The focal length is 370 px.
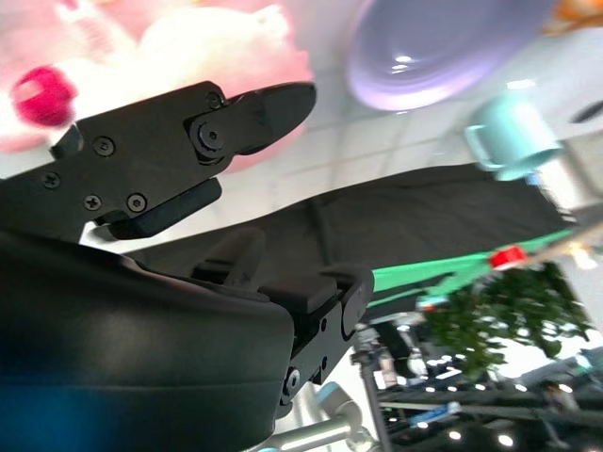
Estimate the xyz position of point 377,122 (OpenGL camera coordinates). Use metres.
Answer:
(0.089, 0.129, -0.451)

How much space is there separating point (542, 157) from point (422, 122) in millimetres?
154

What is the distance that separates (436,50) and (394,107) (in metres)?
0.07

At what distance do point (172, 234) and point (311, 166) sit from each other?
0.23 metres

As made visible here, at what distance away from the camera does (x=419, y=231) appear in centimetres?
92.3

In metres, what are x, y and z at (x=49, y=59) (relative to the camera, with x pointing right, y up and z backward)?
(-0.176, 0.117, -0.254)

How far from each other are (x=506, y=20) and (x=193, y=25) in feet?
0.93

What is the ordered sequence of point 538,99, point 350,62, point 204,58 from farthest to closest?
point 538,99 → point 350,62 → point 204,58

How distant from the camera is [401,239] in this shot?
0.90 m

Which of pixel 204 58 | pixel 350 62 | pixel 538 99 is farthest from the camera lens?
pixel 538 99

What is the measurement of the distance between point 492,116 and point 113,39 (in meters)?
0.43

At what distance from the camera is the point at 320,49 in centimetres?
32.2

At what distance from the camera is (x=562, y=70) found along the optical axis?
466 millimetres

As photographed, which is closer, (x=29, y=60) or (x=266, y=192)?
(x=29, y=60)

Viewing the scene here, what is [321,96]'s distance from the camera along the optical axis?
1.241ft

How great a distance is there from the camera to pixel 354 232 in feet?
2.86

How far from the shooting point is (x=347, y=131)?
17.69 inches

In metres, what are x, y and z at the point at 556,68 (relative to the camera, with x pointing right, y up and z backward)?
(0.314, 0.200, -0.457)

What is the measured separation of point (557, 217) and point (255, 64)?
3.607 feet

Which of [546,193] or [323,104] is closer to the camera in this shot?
[323,104]

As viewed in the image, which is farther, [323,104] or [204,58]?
[323,104]

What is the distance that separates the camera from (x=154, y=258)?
0.62 m

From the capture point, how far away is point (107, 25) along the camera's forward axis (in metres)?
0.24
